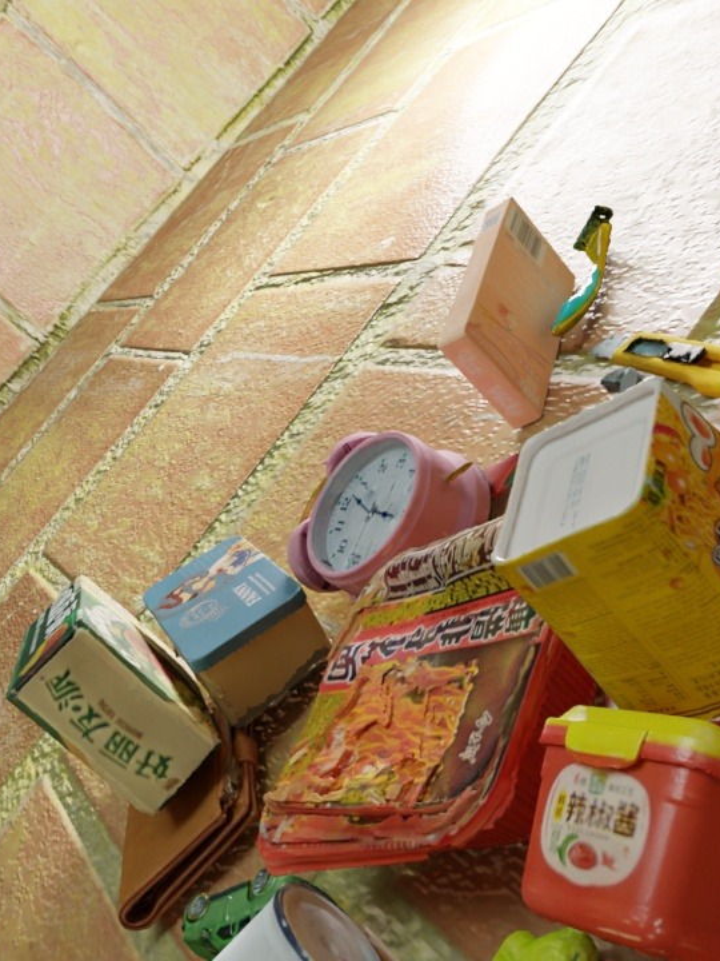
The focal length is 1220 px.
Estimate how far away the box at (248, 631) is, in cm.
82.1
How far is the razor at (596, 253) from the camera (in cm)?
86.4
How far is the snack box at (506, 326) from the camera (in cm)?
84.2
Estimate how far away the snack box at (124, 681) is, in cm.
80.9
